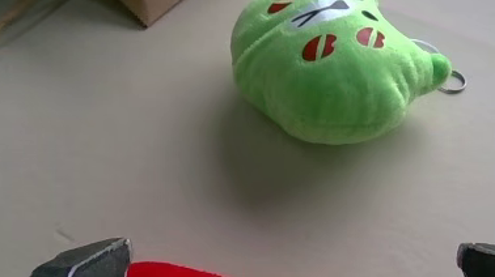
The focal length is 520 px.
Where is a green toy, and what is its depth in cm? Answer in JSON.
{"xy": [322, 64], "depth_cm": 20.6}
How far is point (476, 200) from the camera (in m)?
0.209
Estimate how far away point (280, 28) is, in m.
0.217
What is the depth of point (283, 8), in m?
0.223
